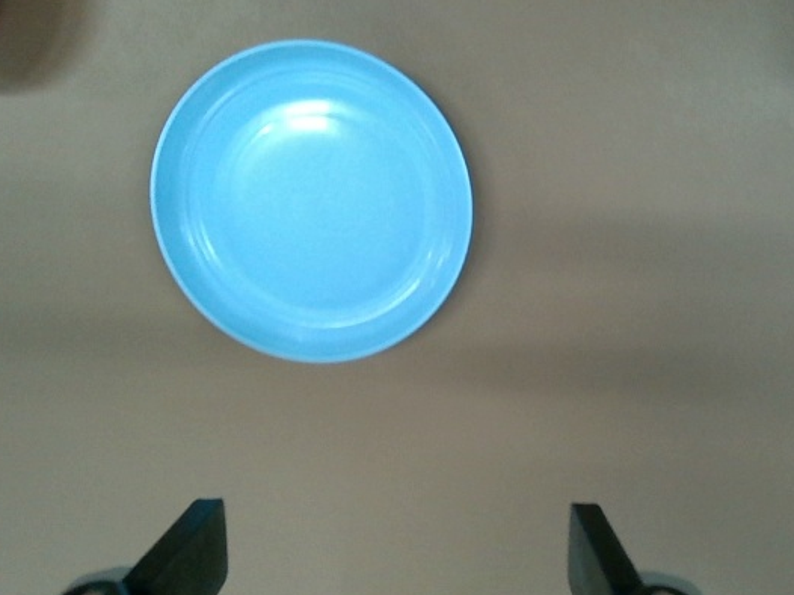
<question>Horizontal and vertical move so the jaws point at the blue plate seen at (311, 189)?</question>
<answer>left 0.070 metres and up 0.108 metres</answer>
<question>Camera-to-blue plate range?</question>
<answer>0.374 metres</answer>
